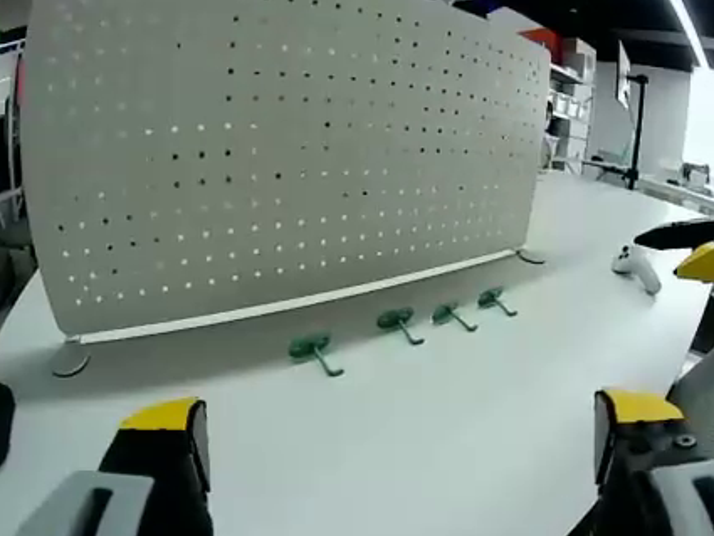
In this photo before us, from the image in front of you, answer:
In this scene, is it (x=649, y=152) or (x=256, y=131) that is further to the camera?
(x=649, y=152)

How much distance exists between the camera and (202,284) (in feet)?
1.15

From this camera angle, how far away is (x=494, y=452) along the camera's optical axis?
0.23 meters

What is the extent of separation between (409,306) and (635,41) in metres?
5.73

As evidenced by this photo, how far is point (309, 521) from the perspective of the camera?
0.18m

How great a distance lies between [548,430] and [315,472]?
0.609 feet

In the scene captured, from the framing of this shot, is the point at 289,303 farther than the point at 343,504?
Yes

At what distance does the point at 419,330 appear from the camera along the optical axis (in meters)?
0.38

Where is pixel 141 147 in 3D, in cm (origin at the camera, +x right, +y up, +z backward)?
(-20.0, 10.3, -26.8)

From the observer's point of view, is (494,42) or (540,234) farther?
(540,234)

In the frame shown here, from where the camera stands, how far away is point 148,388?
26.9 cm

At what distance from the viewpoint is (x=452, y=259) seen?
0.52m

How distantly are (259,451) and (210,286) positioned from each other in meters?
0.19

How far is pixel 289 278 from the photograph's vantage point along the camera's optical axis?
1.309ft

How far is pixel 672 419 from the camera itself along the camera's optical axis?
6.6 centimetres

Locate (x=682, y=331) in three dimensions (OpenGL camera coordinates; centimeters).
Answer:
(44.9, -10.5, -33.5)

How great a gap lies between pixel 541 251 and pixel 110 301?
69.0 cm

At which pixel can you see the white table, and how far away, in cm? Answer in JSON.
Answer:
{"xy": [362, 481], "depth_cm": 21.2}
